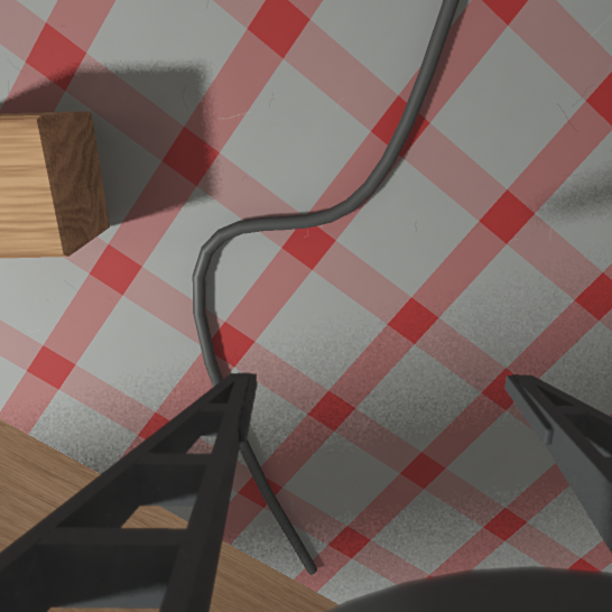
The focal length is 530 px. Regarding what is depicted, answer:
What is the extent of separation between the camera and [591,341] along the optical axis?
24.6 cm

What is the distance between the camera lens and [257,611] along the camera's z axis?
122.2cm

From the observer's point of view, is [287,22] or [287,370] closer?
[287,22]

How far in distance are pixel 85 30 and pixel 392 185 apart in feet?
0.426

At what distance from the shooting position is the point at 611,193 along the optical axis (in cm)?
22.1

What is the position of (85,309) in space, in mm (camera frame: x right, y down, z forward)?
(-98, 2, 237)

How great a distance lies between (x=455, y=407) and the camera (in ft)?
0.848

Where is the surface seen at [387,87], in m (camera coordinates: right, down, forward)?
(0.031, -0.084, 0.205)

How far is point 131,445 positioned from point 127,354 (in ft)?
0.166

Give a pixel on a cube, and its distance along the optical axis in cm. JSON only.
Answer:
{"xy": [45, 184], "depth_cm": 17.2}

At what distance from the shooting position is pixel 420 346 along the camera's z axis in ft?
0.807

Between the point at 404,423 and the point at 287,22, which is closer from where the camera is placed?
the point at 287,22

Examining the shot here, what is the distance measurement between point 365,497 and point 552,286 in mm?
140

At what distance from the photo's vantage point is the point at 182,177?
216mm

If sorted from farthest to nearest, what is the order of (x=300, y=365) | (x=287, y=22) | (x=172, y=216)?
(x=300, y=365)
(x=172, y=216)
(x=287, y=22)

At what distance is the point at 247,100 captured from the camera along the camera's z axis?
206 millimetres

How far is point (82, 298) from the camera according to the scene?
235 mm
